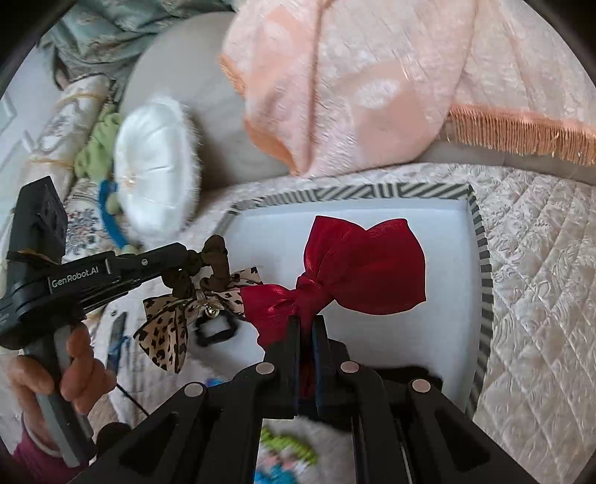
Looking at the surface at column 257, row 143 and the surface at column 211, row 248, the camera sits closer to the surface at column 211, row 248.
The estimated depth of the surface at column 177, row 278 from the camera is 7 in.
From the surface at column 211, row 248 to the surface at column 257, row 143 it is 9 in.
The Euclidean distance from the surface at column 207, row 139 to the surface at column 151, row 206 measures 8 in.
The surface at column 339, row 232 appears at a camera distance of 5 in.
